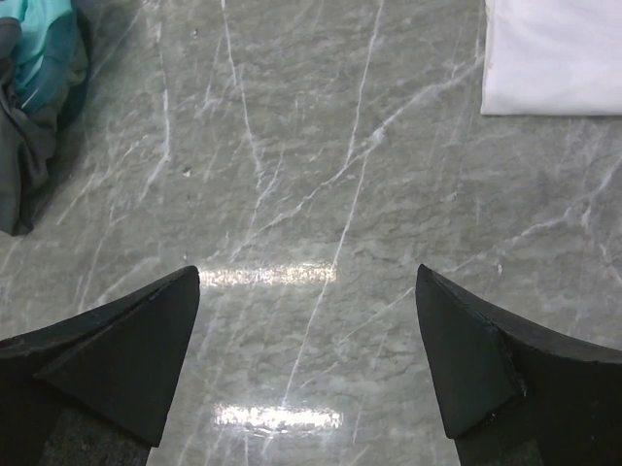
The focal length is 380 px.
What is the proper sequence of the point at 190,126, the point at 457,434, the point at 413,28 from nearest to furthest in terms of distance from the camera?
the point at 457,434
the point at 413,28
the point at 190,126

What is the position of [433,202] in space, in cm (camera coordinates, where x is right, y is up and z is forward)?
(11.7, 2.9, 38.9)

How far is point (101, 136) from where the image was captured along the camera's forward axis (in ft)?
1.675

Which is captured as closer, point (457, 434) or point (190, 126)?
point (457, 434)

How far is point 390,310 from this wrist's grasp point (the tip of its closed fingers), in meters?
0.248

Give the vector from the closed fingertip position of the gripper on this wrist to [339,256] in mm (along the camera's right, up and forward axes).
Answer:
(27, -8, 251)

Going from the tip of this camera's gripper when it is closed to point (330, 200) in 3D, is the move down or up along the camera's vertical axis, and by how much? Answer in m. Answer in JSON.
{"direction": "up", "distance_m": 0.052}

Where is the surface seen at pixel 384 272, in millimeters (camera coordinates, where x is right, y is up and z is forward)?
(66, -42, 387)

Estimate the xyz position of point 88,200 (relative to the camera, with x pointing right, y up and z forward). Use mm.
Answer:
(-299, 40, 494)

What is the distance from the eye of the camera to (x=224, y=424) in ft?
1.288

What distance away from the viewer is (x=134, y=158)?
1.607 feet

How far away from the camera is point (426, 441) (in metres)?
0.346

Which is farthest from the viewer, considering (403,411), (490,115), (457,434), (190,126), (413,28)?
(190,126)

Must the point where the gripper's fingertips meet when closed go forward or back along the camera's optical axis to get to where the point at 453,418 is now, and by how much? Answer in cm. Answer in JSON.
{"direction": "back", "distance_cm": 4.2}

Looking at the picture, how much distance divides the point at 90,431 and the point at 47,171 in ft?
1.692

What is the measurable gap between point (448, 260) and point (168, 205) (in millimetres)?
328

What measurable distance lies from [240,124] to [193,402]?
0.319 meters

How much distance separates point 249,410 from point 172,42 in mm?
475

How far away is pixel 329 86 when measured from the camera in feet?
1.457

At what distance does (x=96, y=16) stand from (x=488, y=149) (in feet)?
1.902

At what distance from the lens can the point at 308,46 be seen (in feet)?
1.516

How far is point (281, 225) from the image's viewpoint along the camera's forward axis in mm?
423

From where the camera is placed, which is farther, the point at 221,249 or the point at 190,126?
the point at 190,126

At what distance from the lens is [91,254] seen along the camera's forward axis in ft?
1.560

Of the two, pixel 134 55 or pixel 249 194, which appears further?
pixel 134 55

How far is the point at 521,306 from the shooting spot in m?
0.351

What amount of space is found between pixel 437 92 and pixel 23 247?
55.7cm
